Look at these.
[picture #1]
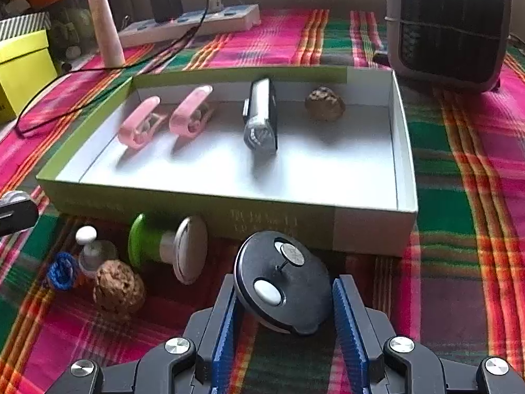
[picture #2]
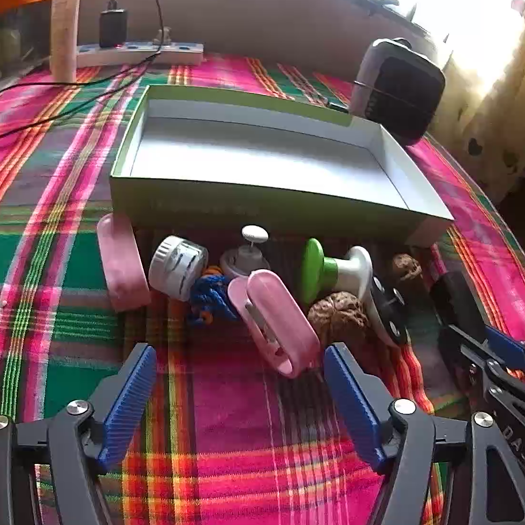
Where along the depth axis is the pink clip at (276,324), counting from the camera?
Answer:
Approx. 11.6 centimeters
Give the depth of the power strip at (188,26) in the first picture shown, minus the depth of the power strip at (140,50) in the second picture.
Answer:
9.7 centimeters
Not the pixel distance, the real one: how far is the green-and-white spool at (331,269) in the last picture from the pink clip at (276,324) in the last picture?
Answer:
Approx. 4.6 centimeters
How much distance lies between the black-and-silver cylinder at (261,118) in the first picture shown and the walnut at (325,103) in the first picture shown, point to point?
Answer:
Approx. 5.2 centimeters
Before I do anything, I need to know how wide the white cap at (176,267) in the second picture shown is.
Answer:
Approx. 2.3 centimeters
